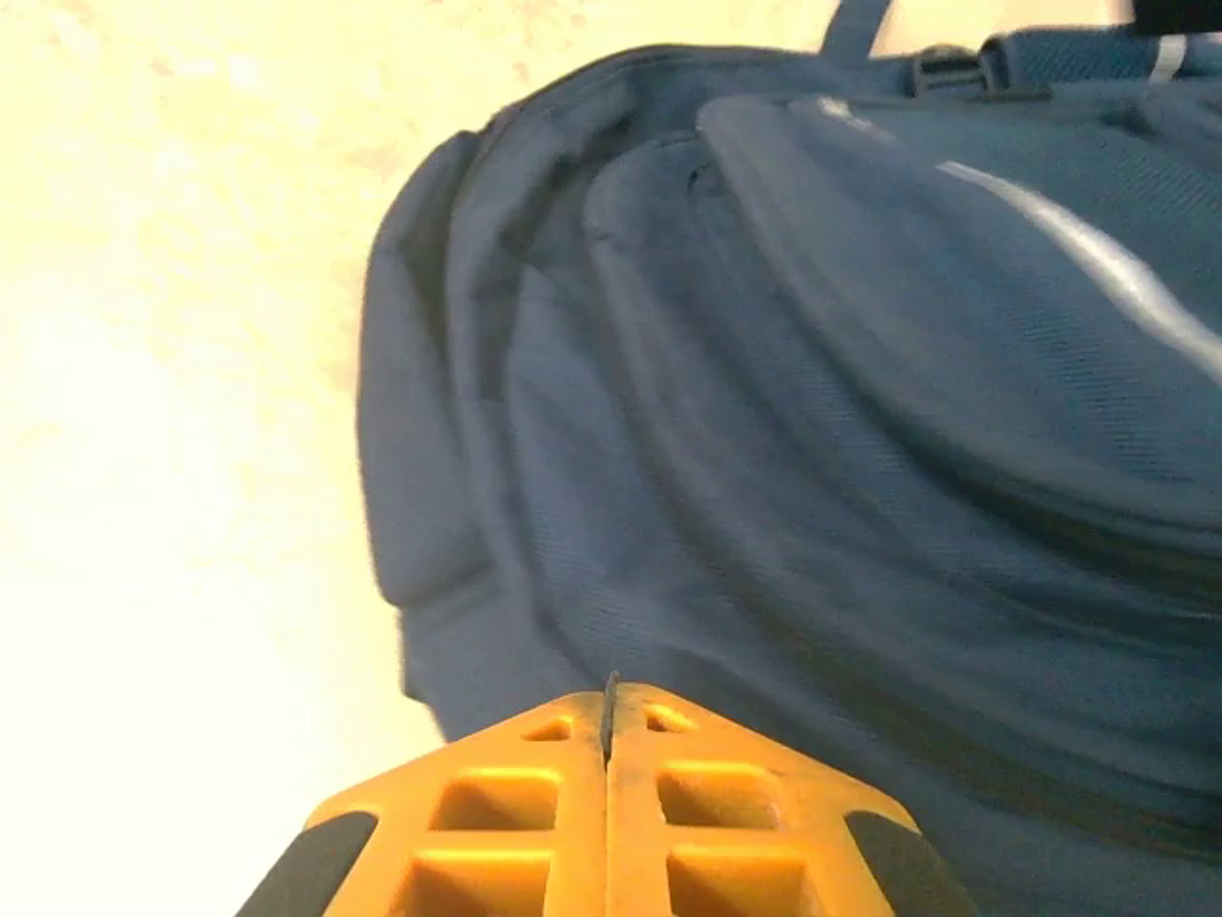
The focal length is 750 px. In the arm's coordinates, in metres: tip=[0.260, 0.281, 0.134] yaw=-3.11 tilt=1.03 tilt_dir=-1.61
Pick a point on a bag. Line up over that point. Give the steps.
Bag: pixel (860, 383)
Where the gripper would land: (558, 825)
Gap right in the image ~ 0.051 m
Gap up in the image ~ 0.070 m
Image right, in the arm's axes = (cos(yaw), sin(yaw)) = (cos(-3.11), sin(-3.11)) = (-1.000, -0.032)
Image up, in the arm's axes = (-sin(yaw), cos(yaw)) = (0.032, -1.000)
Move = gap right * image right + gap up * image up = 0.051 * (-1.000, -0.032) + 0.070 * (0.032, -1.000) = (-0.049, -0.072) m
Target = tip + move = (0.260, 0.281) + (-0.049, -0.072) = (0.211, 0.209) m
Length of the move = sqrt((-0.049)**2 + (-0.072)**2) = 0.087 m
Lined up before the move (within 0.02 m)? 0.087 >= 0.02, so no
